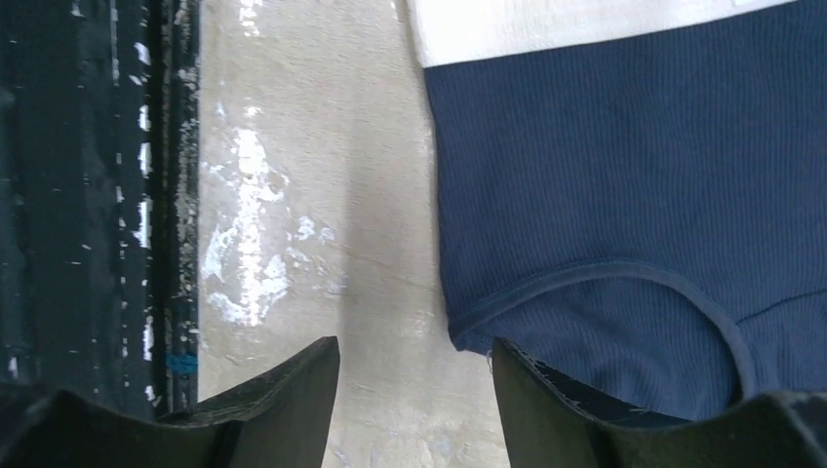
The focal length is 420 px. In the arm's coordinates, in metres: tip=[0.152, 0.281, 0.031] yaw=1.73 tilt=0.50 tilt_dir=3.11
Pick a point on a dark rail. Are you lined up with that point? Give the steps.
Dark rail: at (88, 195)
Going straight down, the gripper lands at: (407, 312)
Error right in the picture ≈ -0.111 m
Error up in the picture ≈ 0.050 m
Picture right, in the arm's axes = (cos(yaw), sin(yaw)) = (cos(1.73), sin(1.73)) = (-0.159, 0.987)
Picture up, in the arm's axes = (-sin(yaw), cos(yaw)) = (-0.987, -0.159)
Move = error right × picture right + error up × picture up = -0.111 × (-0.159, 0.987) + 0.050 × (-0.987, -0.159) = (-0.032, -0.118) m
Goal = tip + move = (0.152, 0.281) + (-0.032, -0.118) = (0.120, 0.163) m
Length of the move = √((-0.032)² + (-0.118)²) = 0.122 m
Lined up (within 0.02 m)? 0.122 ≥ 0.02, so no
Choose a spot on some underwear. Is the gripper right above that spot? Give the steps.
Underwear: at (634, 195)
Going straight down, the gripper lands at: (407, 312)
Error right in the picture ≈ 0.089 m
Error up in the picture ≈ 0.048 m
Picture right, in the arm's axes = (cos(yaw), sin(yaw)) = (cos(1.73), sin(1.73)) = (-0.159, 0.987)
Picture up, in the arm's axes = (-sin(yaw), cos(yaw)) = (-0.987, -0.159)
Move = error right × picture right + error up × picture up = 0.089 × (-0.159, 0.987) + 0.048 × (-0.987, -0.159) = (-0.062, 0.080) m
Goal = tip + move = (0.152, 0.281) + (-0.062, 0.080) = (0.090, 0.361) m
Length of the move = √((-0.062)² + 0.080²) = 0.101 m
Lined up (within 0.02 m)? 0.101 ≥ 0.02, so no
